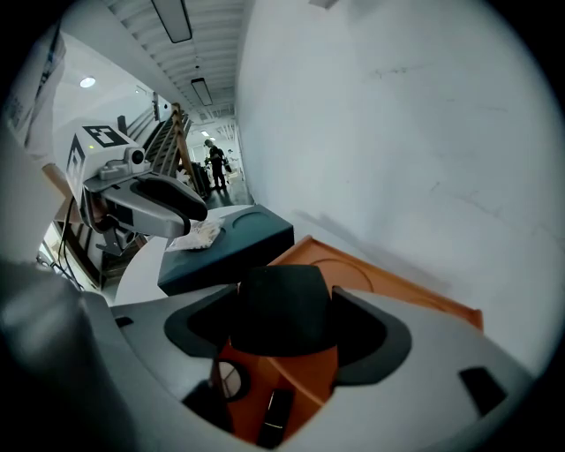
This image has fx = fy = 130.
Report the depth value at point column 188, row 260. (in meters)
I'd say 0.181 m.
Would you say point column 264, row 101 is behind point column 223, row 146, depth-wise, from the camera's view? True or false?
False.
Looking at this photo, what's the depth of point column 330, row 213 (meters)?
Its depth is about 0.341 m.
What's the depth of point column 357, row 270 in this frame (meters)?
Maybe 0.139 m.
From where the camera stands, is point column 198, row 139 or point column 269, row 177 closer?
Point column 269, row 177.
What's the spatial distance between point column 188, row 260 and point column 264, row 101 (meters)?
0.860 m or so.
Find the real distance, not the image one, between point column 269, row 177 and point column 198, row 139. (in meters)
It's about 4.466 m.
